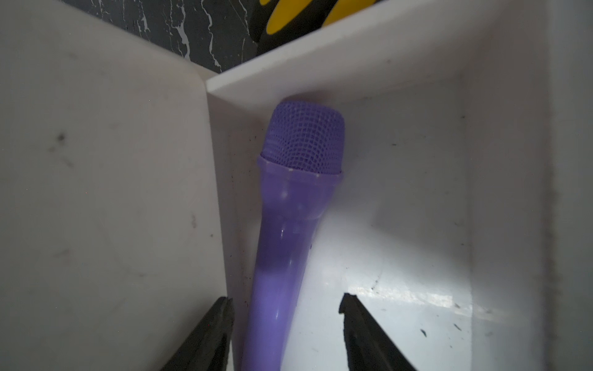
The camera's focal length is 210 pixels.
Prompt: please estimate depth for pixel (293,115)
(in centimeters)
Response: 10.4

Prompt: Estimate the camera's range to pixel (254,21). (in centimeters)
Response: 15.2

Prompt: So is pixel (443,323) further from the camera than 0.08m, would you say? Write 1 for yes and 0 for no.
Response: 1

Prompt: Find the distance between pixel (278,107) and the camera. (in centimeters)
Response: 11.1

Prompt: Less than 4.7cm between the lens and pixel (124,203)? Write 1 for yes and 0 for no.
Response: 0

